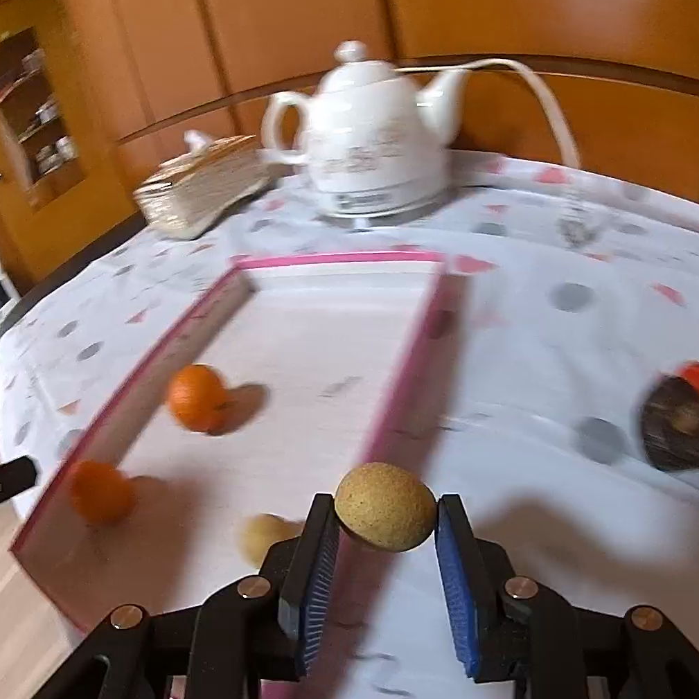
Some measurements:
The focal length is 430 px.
width (the small tan round fruit at (381, 501))	2.9 cm.
deeper object, the orange at (196, 391) vs the pink-rimmed tray	The pink-rimmed tray.
the small tan round fruit at (381, 501) distance from lens	11.4 cm.
distance from the small tan round fruit at (381, 501) to the orange at (196, 391)	15.2 cm.
